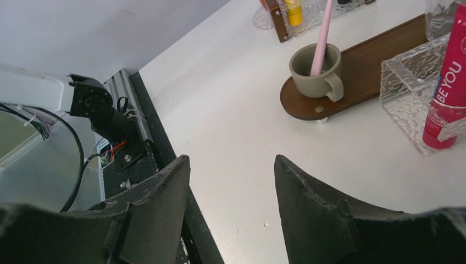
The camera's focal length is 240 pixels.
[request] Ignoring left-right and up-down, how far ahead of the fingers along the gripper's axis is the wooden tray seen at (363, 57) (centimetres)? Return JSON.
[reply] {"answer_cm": 22.4}
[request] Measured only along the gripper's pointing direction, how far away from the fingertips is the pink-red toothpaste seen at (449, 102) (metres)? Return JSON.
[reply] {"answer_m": 0.074}
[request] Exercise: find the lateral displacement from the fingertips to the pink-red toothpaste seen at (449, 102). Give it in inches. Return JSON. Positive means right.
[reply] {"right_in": 7.8}
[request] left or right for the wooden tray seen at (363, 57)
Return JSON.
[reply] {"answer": "right"}
